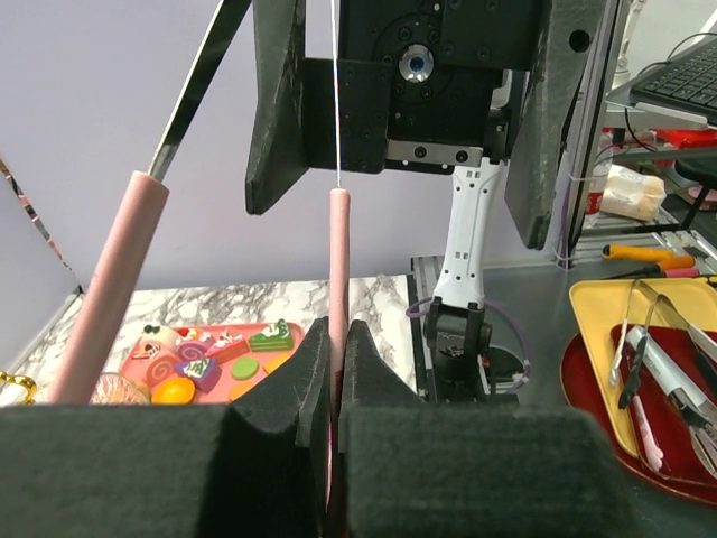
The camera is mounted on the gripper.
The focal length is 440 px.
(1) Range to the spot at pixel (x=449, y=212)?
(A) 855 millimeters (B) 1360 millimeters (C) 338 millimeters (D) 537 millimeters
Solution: A
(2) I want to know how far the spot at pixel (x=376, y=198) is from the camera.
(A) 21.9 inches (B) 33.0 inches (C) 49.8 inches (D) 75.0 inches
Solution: B
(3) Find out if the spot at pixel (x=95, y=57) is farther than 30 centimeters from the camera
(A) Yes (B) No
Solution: A
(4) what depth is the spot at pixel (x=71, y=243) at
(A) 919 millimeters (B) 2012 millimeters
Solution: A
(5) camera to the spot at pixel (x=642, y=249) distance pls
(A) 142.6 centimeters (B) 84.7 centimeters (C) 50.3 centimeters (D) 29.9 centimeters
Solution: B
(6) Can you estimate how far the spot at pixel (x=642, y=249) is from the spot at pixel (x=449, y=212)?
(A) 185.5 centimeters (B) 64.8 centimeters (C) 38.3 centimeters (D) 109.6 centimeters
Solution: C
